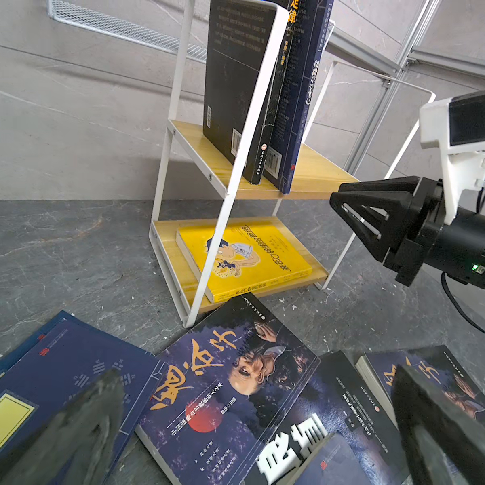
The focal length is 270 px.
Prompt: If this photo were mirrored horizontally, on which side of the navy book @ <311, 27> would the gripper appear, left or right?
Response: right

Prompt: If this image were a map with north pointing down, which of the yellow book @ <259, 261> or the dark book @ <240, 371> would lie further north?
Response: the dark book

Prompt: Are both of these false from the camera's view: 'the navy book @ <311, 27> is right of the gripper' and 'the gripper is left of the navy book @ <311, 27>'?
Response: no

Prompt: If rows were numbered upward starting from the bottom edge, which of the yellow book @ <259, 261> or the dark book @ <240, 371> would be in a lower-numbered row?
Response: the dark book

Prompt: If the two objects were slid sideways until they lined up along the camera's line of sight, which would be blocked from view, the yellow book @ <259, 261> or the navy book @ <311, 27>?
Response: the yellow book

